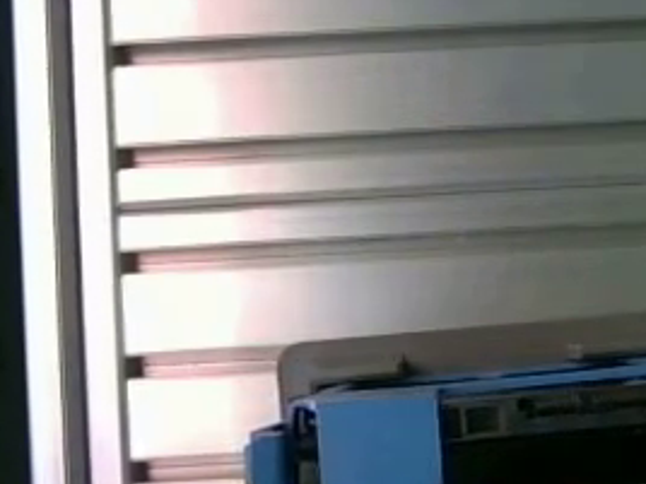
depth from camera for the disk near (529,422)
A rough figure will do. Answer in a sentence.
From where the picture was taken, the disk near (529,422) is about 20cm away.
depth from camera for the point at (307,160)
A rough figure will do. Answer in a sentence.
From where the picture was taken, the point at (307,160) is about 37cm away.
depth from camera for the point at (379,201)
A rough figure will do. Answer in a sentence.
From where the picture was taken, the point at (379,201) is about 37cm away.
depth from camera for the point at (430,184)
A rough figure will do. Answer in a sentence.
From where the picture was taken, the point at (430,184) is about 36cm away.
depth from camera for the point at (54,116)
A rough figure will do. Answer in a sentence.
From where the picture was taken, the point at (54,116) is about 39cm away.
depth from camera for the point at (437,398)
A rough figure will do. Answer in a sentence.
From where the picture was taken, the point at (437,398) is about 20cm away.
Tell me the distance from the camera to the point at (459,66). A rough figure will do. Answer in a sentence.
The distance from the camera to the point at (459,66) is 37cm.
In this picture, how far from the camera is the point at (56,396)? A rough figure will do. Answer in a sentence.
The distance between the lens and the point at (56,396) is 37cm.
